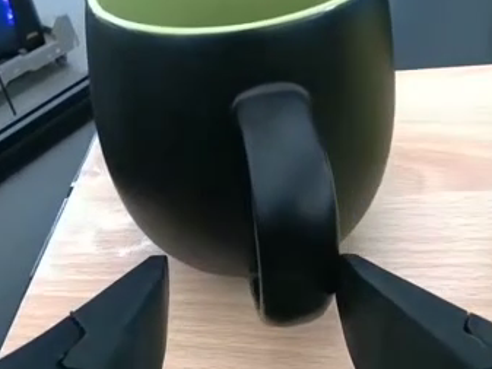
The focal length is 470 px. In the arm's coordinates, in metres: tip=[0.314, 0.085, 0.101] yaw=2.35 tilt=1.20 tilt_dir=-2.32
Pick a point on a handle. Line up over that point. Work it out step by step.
Handle: pixel (297, 234)
Where the gripper would land: (254, 280)
Error right in the image ≈ 0.008 m
Error up in the image ≈ -0.001 m
Image right, in the arm's axes = (cos(yaw), sin(yaw)) = (cos(2.35), sin(2.35)) = (-0.703, 0.711)
Image up, in the arm's axes = (-sin(yaw), cos(yaw)) = (-0.711, -0.703)
Move = error right × image right + error up × image up = 0.008 × (-0.703, 0.711) + (-0.001) × (-0.711, -0.703) = (-0.005, 0.006) m
Target = tip + move = (0.314, 0.085) + (-0.005, 0.006) = (0.309, 0.091) m
Distance to move = √((-0.005)² + 0.006²) = 0.008 m
Lined up to begin with (within 0.02 m)? 0.008 < 0.02, so yes
